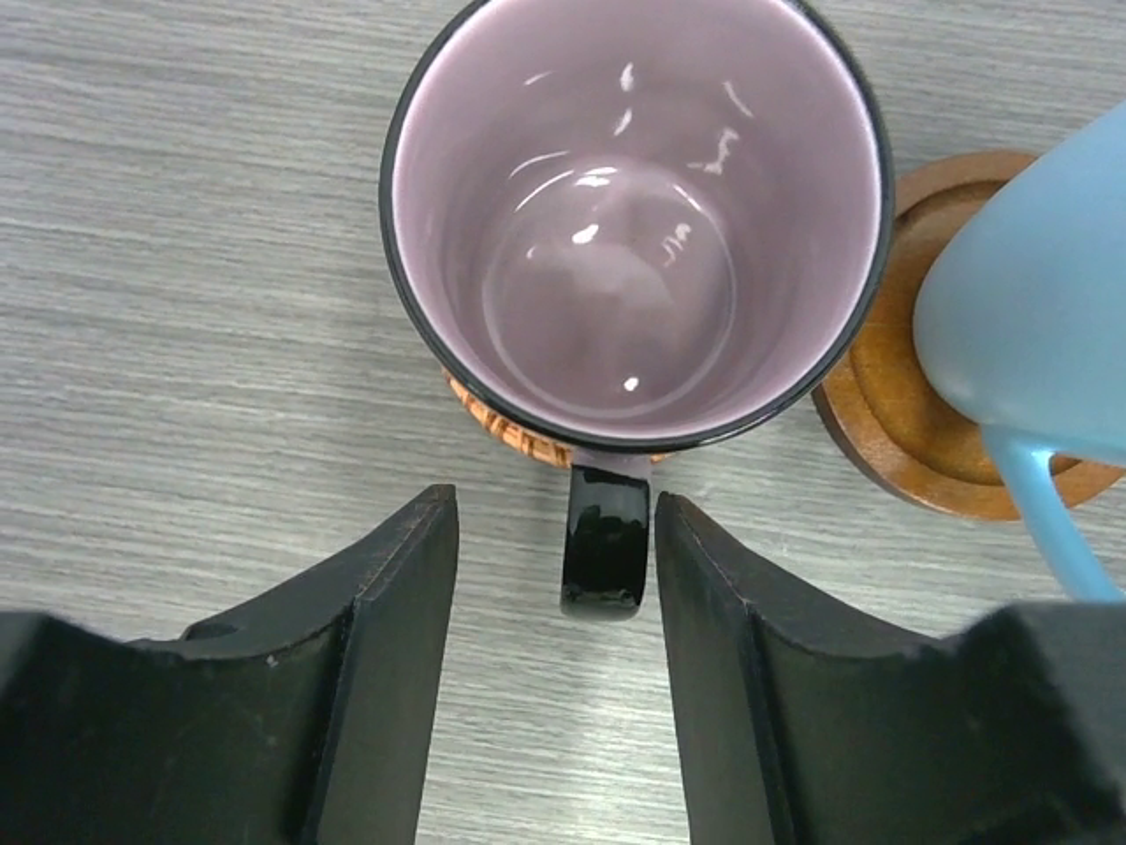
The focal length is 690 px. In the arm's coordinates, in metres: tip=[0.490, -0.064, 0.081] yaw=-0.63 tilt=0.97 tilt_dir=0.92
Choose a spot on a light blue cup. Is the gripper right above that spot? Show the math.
Light blue cup: pixel (1023, 300)
Going straight down, the gripper lands at: (549, 499)
Gap right in the image ≈ 0.098 m
Gap up in the image ≈ 0.043 m
Image right, in the arm's axes = (cos(yaw), sin(yaw)) = (cos(-0.63), sin(-0.63)) = (0.808, -0.589)
Image up, in the arm's axes = (-sin(yaw), cos(yaw)) = (0.589, 0.808)
Move = gap right × image right + gap up × image up = 0.098 × (0.808, -0.589) + 0.043 × (0.589, 0.808) = (0.105, -0.023) m
Target = tip + move = (0.490, -0.064) + (0.105, -0.023) = (0.595, -0.087) m
Distance to move = √(0.105² + (-0.023)²) = 0.107 m
Lined up (within 0.02 m)? 0.107 ≥ 0.02, so no
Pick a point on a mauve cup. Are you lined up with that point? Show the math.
Mauve cup: pixel (636, 192)
Going straight down, the gripper lands at: (549, 499)
Gap right in the image ≈ 0.023 m
Gap up in the image ≈ 0.084 m
Image right, in the arm's axes = (cos(yaw), sin(yaw)) = (cos(-0.63), sin(-0.63)) = (0.808, -0.589)
Image up, in the arm's axes = (-sin(yaw), cos(yaw)) = (0.589, 0.808)
Move = gap right × image right + gap up × image up = 0.023 × (0.808, -0.589) + 0.084 × (0.589, 0.808) = (0.068, 0.054) m
Target = tip + move = (0.490, -0.064) + (0.068, 0.054) = (0.558, -0.010) m
Distance to move = √(0.068² + 0.054²) = 0.087 m
Lined up (within 0.02 m)? 0.087 ≥ 0.02, so no
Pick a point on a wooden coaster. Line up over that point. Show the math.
Wooden coaster: pixel (908, 440)
Going straight down, the gripper lands at: (549, 499)
Gap right in the image ≈ 0.105 m
Gap up in the image ≈ 0.017 m
Image right, in the arm's axes = (cos(yaw), sin(yaw)) = (cos(-0.63), sin(-0.63)) = (0.808, -0.589)
Image up, in the arm's axes = (-sin(yaw), cos(yaw)) = (0.589, 0.808)
Move = gap right × image right + gap up × image up = 0.105 × (0.808, -0.589) + 0.017 × (0.589, 0.808) = (0.095, -0.048) m
Target = tip + move = (0.490, -0.064) + (0.095, -0.048) = (0.585, -0.112) m
Distance to move = √(0.095² + (-0.048)²) = 0.106 m
Lined up already (within 0.02 m)? 0.106 ≥ 0.02, so no
